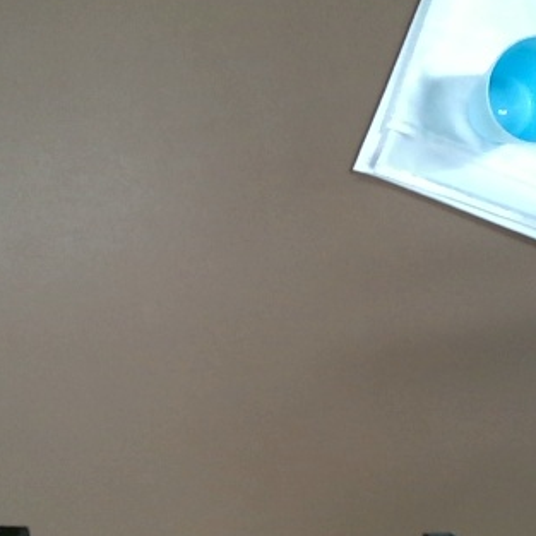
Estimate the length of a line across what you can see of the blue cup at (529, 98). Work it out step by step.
True span ≈ 7.9 cm
Opposite edges: (529, 38), (529, 141)
Apparent span = 141 - 38 = 103 px
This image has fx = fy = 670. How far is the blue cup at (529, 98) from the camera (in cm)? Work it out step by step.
Depth = focal length · true span / apparent span = 670 · 7.9 / 103 = 51.4 cm
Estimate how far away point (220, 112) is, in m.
0.56
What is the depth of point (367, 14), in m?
0.55
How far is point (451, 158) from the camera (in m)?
0.56
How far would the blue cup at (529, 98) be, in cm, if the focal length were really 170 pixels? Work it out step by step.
Depth = focal length · true span / apparent span = 170 · 7.9 / 103 = 13.0 cm
